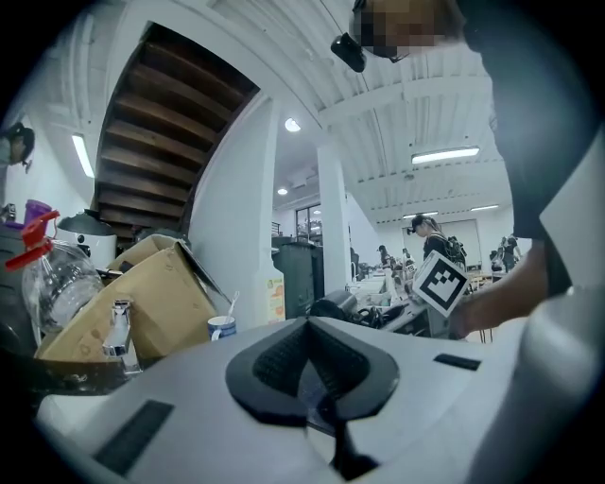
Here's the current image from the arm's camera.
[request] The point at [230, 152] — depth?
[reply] Looking through the camera, the point at [230, 152] is about 1.32 m away.
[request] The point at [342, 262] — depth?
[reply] Looking through the camera, the point at [342, 262] is about 1.39 m away.
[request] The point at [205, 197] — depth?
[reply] Looking through the camera, the point at [205, 197] is about 1.55 m away.
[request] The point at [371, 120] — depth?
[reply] Looking through the camera, the point at [371, 120] is about 1.43 m away.
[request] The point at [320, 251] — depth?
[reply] Looking through the camera, the point at [320, 251] is about 1.66 m away.
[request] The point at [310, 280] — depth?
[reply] Looking through the camera, the point at [310, 280] is about 1.32 m away.
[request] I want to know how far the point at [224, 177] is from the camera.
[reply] The z-distance from the camera to the point at [224, 177] is 1.27 m.
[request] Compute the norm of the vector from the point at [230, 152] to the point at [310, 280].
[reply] Straight-line distance, the point at [230, 152] to the point at [310, 280]: 1.62 m.
